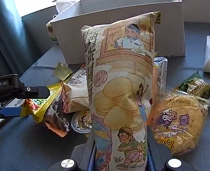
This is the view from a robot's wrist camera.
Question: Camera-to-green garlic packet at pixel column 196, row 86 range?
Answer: 22 cm

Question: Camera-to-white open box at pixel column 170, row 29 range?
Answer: 30 cm

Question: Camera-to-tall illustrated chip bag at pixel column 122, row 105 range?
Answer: 9 cm

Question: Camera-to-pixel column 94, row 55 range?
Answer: 10 cm

